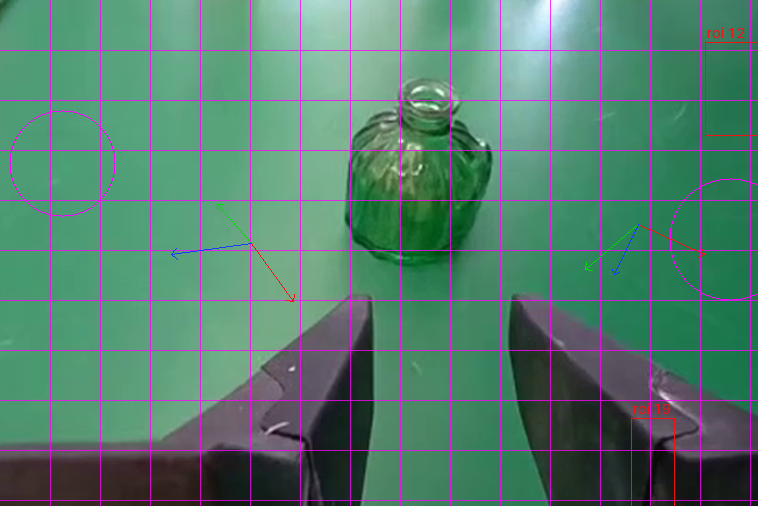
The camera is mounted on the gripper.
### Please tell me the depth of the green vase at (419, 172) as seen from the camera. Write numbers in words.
Two hundred sixty-one millimetres

